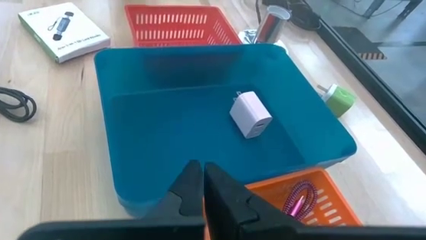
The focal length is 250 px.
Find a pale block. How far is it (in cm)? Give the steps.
Position in the image: (251, 115)
Opposite edges: (237, 97), (262, 132)
Apparent span = sqrt((262 - 237)^2 + (132 - 97)^2) = 43 px
Actual span: about 5.5 cm
Distance from the camera = focal length * actual span / apparent span = 250 * 5.5 / 43 = 32.0 cm
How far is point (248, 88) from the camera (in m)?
0.386
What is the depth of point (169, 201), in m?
0.070
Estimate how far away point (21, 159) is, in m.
0.258
